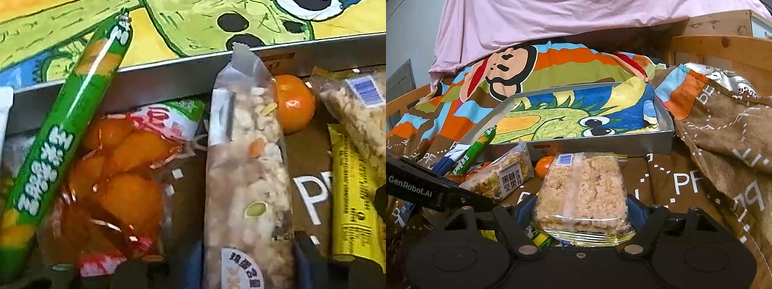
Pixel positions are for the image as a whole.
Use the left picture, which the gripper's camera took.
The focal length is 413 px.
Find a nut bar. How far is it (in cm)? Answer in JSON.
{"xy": [248, 201], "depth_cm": 14.6}
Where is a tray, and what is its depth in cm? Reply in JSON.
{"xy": [384, 49], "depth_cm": 24.9}
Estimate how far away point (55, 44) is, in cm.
22.6
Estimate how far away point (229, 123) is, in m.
0.17
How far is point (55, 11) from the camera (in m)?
0.24
